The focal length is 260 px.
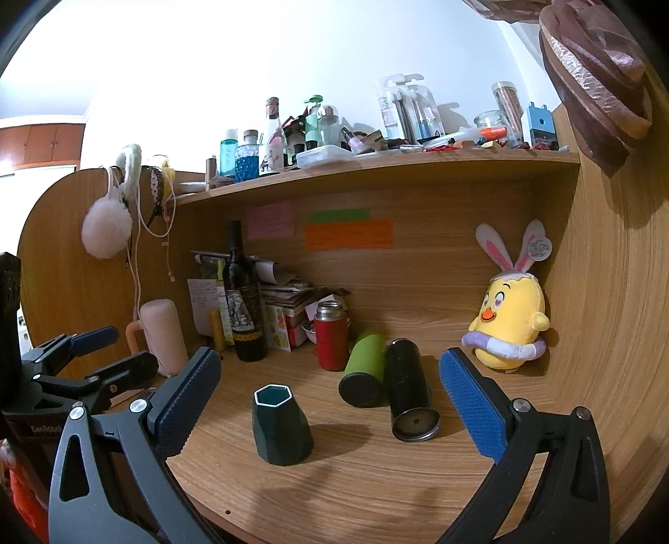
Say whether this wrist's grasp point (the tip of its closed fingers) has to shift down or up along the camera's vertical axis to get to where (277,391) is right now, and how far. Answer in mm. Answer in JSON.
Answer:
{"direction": "down", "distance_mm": 98}

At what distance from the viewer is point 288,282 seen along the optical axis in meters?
0.607

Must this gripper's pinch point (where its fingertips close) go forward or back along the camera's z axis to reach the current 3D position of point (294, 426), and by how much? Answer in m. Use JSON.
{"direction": "forward", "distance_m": 0.127}

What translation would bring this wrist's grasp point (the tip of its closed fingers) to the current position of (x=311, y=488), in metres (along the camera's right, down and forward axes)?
(-0.021, 0.195, 0.085)

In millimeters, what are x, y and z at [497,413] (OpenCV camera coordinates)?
(53, 43, 61)

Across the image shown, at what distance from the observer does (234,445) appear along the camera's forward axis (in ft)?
0.916

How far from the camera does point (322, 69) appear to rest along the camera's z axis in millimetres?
522

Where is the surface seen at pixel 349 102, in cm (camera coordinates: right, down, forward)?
(4.9, -42.3, 51.8)

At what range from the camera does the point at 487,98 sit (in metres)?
0.391

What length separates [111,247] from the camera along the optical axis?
0.341m

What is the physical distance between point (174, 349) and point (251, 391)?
0.183 m

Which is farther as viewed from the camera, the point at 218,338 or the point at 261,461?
the point at 218,338

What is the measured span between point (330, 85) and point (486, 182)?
44.4cm

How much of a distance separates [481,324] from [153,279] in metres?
0.671

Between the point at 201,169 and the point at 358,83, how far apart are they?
56.3cm

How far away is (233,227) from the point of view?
18.87 inches

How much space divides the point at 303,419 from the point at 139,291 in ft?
1.315

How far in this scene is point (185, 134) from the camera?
0.744 m

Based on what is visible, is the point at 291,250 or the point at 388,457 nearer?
the point at 388,457

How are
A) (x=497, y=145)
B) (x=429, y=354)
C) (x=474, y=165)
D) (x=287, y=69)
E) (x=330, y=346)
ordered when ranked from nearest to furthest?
(x=497, y=145), (x=474, y=165), (x=330, y=346), (x=429, y=354), (x=287, y=69)

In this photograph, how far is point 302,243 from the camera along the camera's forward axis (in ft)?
2.059

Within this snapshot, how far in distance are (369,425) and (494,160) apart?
39.2cm

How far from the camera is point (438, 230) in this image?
1.636ft

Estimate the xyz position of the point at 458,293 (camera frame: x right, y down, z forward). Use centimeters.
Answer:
(28.0, 3.5, 50.9)

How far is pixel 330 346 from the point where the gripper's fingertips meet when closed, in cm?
34.0

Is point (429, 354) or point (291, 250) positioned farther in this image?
point (291, 250)

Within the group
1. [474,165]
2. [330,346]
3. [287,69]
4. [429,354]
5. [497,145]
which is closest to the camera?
[497,145]
